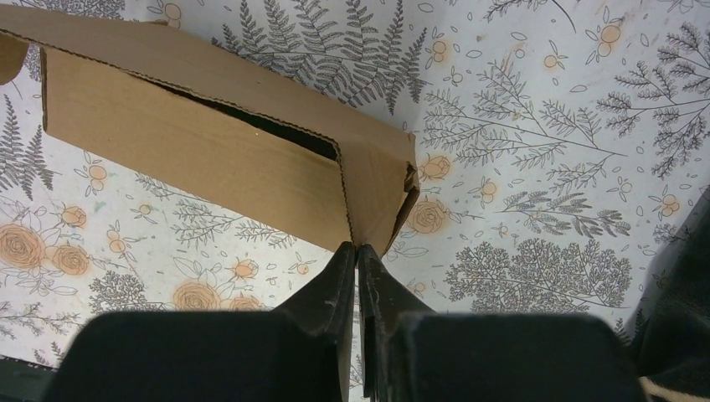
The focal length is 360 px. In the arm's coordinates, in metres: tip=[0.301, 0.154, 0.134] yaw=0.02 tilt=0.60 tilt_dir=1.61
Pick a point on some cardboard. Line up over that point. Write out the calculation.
Cardboard: at (158, 102)
Spot straight below the gripper: (360, 181)
Offset right in the image ≈ -0.088 m
Offset up in the image ≈ 0.060 m
Image right, in the arm's axes = (cos(yaw), sin(yaw)) = (cos(0.02), sin(0.02)) = (1.000, 0.020)
Image up, in the arm's axes = (-sin(yaw), cos(yaw)) = (-0.020, 1.000)
Move = offset right × image right + offset up × image up = -0.088 × (1.000, 0.020) + 0.060 × (-0.020, 1.000) = (-0.089, 0.058) m
Target = tip + move = (0.301, 0.154) + (-0.089, 0.058) = (0.212, 0.212) m
Length of the move = √((-0.089)² + 0.058²) = 0.106 m
Lined up before moving (within 0.02 m)? 0.106 ≥ 0.02, so no
